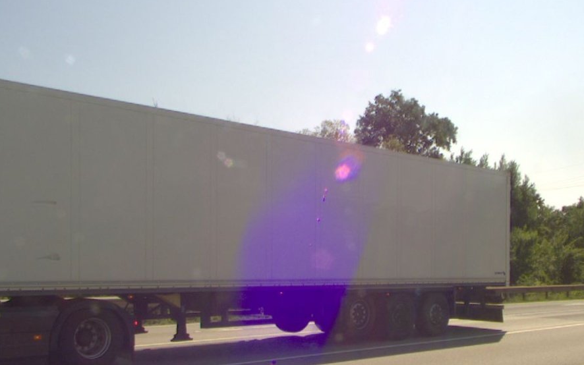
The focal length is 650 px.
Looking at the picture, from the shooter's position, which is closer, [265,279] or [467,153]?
[265,279]

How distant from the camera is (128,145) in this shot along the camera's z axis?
10185mm

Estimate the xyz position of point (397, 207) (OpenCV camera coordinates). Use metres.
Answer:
(2.30, 0.54, 14.10)

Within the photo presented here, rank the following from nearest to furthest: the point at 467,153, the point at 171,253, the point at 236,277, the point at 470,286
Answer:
the point at 171,253, the point at 236,277, the point at 470,286, the point at 467,153

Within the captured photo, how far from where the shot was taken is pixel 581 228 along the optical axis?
209ft

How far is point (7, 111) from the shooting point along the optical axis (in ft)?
29.8

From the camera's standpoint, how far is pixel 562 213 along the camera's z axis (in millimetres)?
70311

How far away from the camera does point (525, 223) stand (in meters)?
58.7

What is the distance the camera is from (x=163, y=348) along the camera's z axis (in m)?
12.5

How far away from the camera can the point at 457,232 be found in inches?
609

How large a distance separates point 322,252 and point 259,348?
2211mm

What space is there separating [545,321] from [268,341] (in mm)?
10035

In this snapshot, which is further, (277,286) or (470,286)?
(470,286)

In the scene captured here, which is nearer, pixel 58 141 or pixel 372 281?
pixel 58 141

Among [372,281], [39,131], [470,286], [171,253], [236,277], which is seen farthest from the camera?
[470,286]

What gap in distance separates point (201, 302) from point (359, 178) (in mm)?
4215

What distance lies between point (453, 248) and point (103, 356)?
29.1 ft

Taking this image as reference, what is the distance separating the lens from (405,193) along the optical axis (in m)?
14.3

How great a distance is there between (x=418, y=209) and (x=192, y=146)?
19.4 ft

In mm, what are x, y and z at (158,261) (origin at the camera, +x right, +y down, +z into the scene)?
(-2135, 1223, 10308)

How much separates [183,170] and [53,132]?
7.07 ft

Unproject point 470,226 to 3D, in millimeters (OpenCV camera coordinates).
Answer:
(4370, 1052, 15829)

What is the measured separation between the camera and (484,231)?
636 inches
